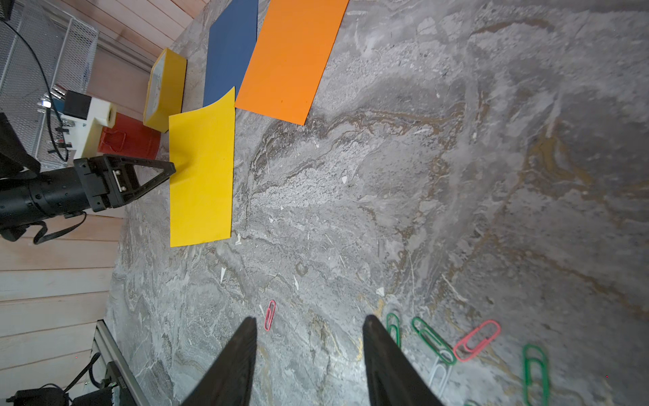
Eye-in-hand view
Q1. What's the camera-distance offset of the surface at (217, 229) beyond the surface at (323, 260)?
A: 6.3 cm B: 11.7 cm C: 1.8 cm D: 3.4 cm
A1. B

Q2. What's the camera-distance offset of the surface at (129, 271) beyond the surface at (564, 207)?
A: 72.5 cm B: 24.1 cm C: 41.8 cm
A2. C

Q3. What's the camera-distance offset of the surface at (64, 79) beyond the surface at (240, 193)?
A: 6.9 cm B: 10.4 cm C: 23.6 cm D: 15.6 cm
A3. C

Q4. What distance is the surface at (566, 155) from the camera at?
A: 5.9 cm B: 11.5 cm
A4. B

